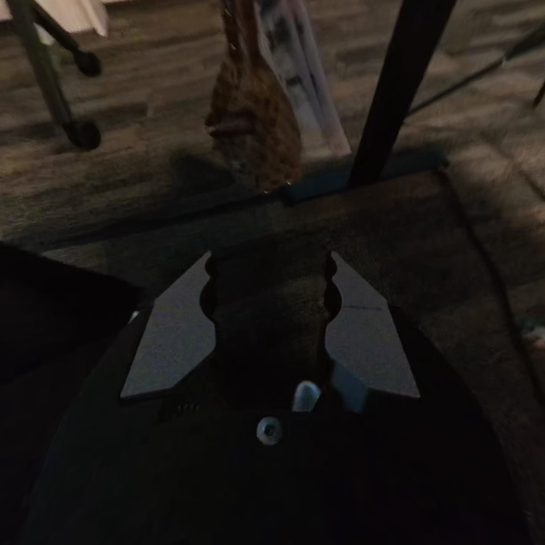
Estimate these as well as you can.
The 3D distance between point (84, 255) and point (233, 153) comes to 570 millimetres.
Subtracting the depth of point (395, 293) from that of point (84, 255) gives 114 millimetres.
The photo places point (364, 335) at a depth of 77 millimetres.
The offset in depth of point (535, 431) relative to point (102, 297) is 91 millimetres.
